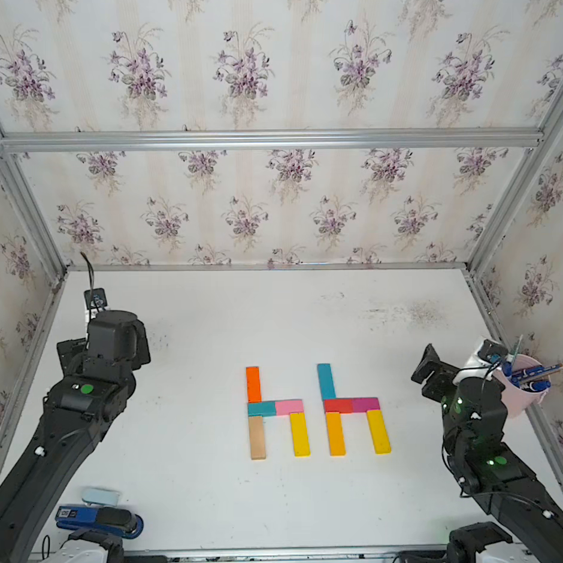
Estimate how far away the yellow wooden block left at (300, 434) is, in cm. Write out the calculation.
True size ≈ 8.8 cm
Edge pixels: (296, 413), (304, 456)
Size in pixels = sqrt((304 - 296)^2 + (456 - 413)^2) = 44 px
Focal length ≈ 440 px
Depth = focal length * true size / size in pixels = 440 * 8.8 / 44 = 88.0 cm
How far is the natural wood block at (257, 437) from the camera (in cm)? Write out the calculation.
True size ≈ 9.2 cm
Edge pixels: (257, 415), (257, 459)
Size in pixels = 459 - 415 = 44 px
Depth = focal length * true size / size in pixels = 440 * 9.2 / 44 = 92.0 cm
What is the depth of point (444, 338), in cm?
109.5
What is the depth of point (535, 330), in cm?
105.0
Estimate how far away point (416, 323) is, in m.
1.111
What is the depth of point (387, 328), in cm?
110.6
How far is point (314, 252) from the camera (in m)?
1.237
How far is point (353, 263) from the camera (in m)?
1.275
